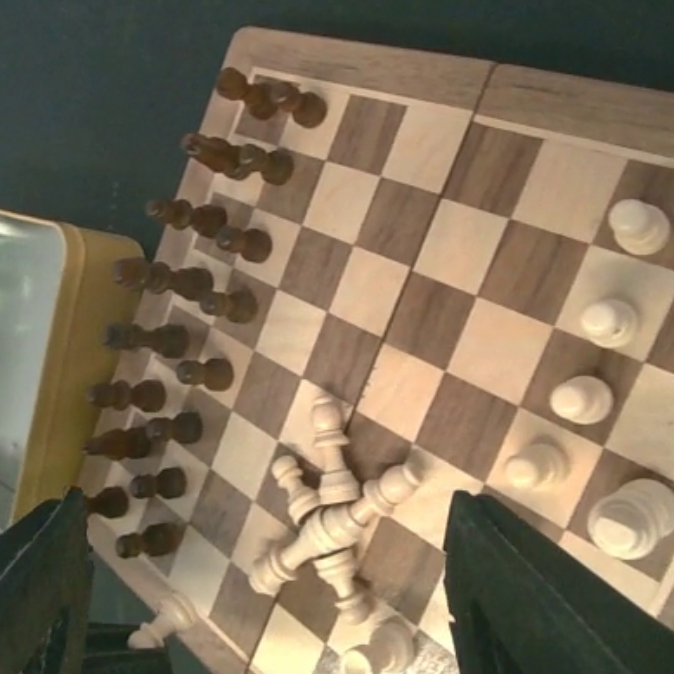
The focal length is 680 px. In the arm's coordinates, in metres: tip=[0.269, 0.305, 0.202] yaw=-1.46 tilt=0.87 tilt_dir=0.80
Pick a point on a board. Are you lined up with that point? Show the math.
Board: at (446, 248)
Where the gripper would land if it went straight down: (557, 467)
Error right in the image ≈ -0.037 m
Error up in the image ≈ 0.080 m
Image right, in the arm's axes = (cos(yaw), sin(yaw)) = (cos(-1.46), sin(-1.46)) = (0.111, -0.994)
Image up, in the arm's axes = (-sin(yaw), cos(yaw)) = (0.994, 0.111)
Move = error right · image right + error up · image up = -0.037 · (0.111, -0.994) + 0.080 · (0.994, 0.111) = (0.075, 0.046) m
Goal = tip + move = (0.269, 0.305) + (0.075, 0.046) = (0.344, 0.351) m
Length of the move = √(0.075² + 0.046²) = 0.088 m
Lined up (within 0.02 m)? 0.088 ≥ 0.02, so no
